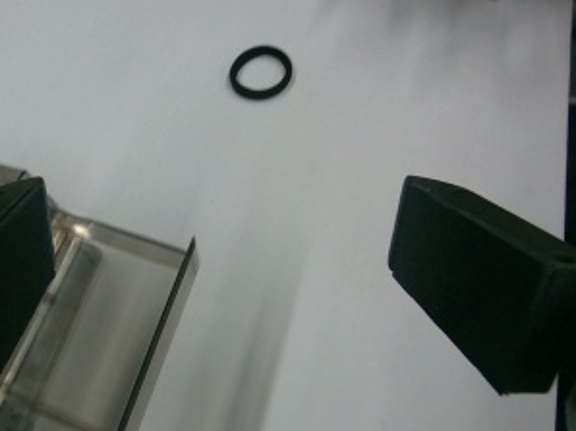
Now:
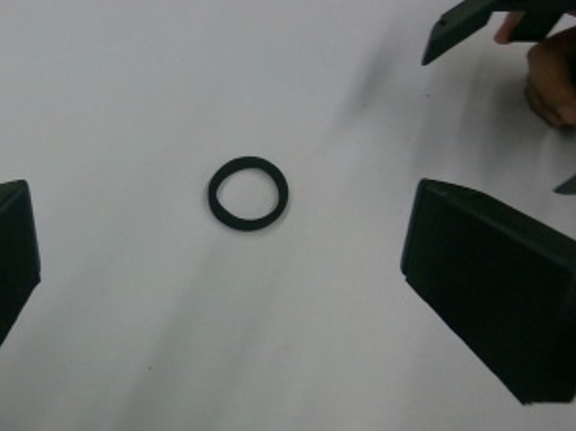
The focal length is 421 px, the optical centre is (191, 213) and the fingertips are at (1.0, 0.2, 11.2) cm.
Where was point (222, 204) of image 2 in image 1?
[242, 83]
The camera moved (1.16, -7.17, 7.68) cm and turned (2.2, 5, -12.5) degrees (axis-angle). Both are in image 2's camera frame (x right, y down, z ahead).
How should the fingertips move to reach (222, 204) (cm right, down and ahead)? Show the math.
Same point in image 1: (242, 83)
Lens distortion: small
Without the rotation = (242, 83) rotated by (-2.2, -5, 12.5) degrees = (230, 111)
Shift in y = 111 − 204 = -93 px
Pixels from centre = 111 − 213 = -102 px
Depth = (focal length × move down − pixels from centre × move ahead) / shift = (421 × (-7.17) − (-102) × 7.68) / (-93) = (-3018.57 − (-783.36)) / (-93) = -2235.21 / (-93) = 24.0 cm
Right of the camera = (x − centre x) × depth / focal length = (222 − 191) × 24.0 / 421 = 1.8 cm
Down from the camera = (y − centre y) × depth / focal length = (204 − 213) × 24.0 / 421 = -0.5 cm
Offset = (right, down, depth) − fingertips = (1.8, -0.5, 24.0) − (1.0, 0.2, 11.2) = (0.8, -0.7, 12.8) cm
Is that point where the fingertips would close? no
